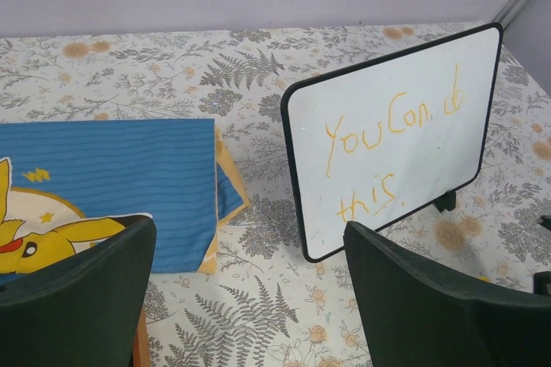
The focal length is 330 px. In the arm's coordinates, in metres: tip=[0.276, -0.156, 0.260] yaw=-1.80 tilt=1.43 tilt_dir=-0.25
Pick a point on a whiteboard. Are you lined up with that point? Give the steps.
Whiteboard: pixel (421, 164)
Going straight down, the gripper lands at: (228, 323)
Gap right in the picture: about 0.225 m
Gap up in the picture: about 0.172 m
Picture right, in the arm's axes = (cos(yaw), sin(yaw)) = (cos(-1.80), sin(-1.80)) = (-0.227, -0.974)
Picture up, in the arm's axes = (-sin(yaw), cos(yaw)) = (0.974, -0.227)
Move = gap right * picture right + gap up * picture up = 0.225 * (-0.227, -0.974) + 0.172 * (0.974, -0.227) = (0.116, -0.258) m
Goal = tip + move = (0.276, -0.156) + (0.116, -0.258) = (0.392, -0.414) m
Distance to move = sqrt(0.116^2 + (-0.258)^2) = 0.283 m
Lined up (within 0.02 m)? 0.283 >= 0.02, so no
